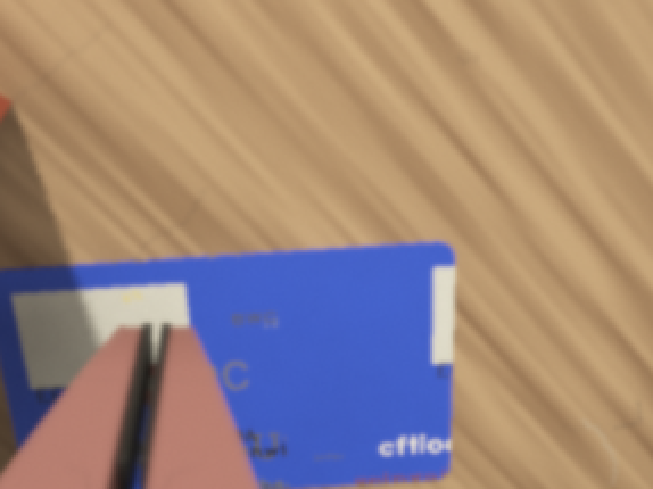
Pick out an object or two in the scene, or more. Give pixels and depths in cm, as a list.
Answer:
- card [276,344]: 19.0 cm

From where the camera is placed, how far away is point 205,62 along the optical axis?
16.6cm

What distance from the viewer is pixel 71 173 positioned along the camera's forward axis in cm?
17.3

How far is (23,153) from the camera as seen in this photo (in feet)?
0.560

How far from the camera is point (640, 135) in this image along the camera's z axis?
17.7 cm

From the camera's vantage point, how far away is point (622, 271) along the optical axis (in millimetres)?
189

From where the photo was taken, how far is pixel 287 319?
188mm
